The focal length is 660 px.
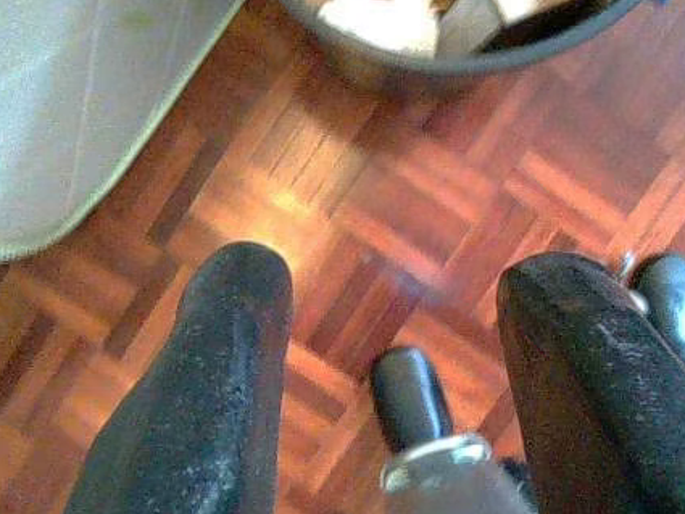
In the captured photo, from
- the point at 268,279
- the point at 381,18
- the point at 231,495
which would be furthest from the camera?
the point at 381,18

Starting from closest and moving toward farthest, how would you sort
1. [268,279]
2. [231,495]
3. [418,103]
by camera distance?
[231,495] → [268,279] → [418,103]

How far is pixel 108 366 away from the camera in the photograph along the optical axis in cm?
66.4

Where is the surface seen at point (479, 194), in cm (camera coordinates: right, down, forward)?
(13.7, -6.3, 65.0)

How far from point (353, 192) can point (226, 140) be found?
138 mm

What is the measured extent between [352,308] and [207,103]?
0.253 meters

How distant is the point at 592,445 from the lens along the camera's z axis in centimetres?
6.7

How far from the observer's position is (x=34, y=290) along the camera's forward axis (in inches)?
26.05

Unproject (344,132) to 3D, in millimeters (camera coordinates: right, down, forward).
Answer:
(2, -124, 649)

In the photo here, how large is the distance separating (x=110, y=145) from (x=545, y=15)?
14.99 inches

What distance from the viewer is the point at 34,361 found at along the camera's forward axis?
66.2 cm

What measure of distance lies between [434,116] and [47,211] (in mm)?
368

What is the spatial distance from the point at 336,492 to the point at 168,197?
0.344 metres

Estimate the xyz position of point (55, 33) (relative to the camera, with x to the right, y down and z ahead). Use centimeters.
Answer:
(-18.5, -14.5, 41.7)

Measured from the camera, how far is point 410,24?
486mm

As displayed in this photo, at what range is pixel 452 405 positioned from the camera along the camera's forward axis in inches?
25.87

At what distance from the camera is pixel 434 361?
0.653 metres

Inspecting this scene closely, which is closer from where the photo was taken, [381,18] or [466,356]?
[381,18]

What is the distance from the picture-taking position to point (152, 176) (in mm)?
658

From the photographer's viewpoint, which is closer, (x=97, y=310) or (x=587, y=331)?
(x=587, y=331)

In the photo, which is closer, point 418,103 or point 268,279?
point 268,279

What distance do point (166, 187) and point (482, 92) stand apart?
330 mm

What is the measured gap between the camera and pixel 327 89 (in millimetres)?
647
